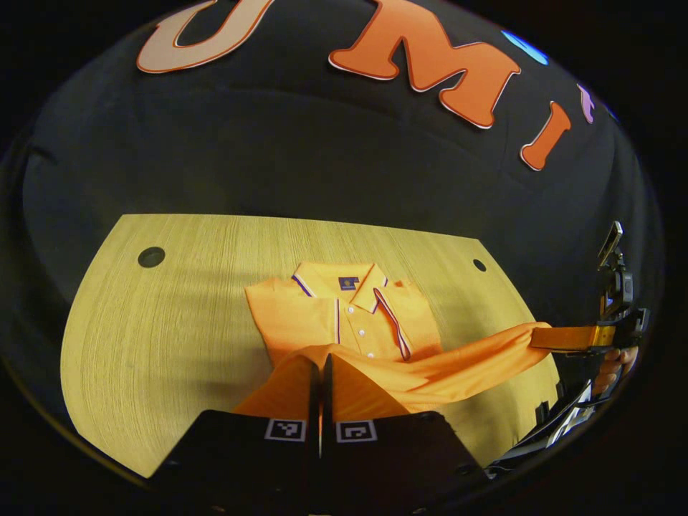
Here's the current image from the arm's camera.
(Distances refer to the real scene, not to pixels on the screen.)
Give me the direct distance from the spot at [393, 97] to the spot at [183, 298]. about 53.2 centimeters
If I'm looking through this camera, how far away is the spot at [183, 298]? about 29.8 centimeters
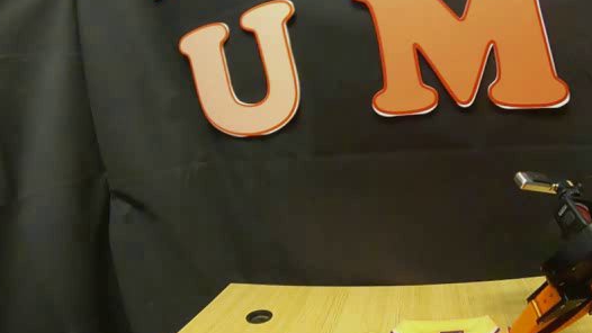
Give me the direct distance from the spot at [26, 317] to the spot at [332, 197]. about 81.5 centimeters
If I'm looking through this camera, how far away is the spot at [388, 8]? about 59.8 centimeters
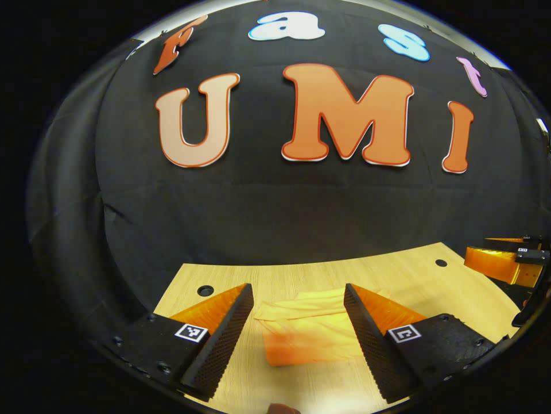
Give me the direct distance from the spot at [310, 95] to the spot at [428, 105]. about 38.0 centimeters
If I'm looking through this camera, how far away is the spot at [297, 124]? about 39.5 centimeters
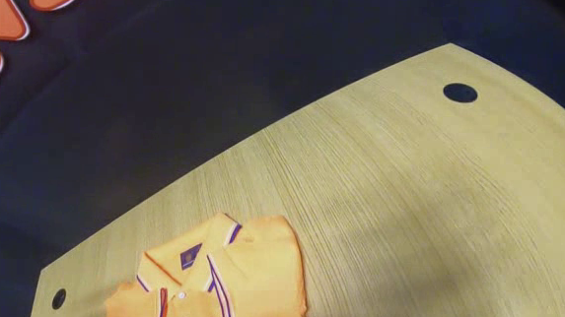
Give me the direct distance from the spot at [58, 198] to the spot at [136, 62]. about 35.8 centimeters
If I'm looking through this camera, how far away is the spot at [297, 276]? about 30.6 centimeters
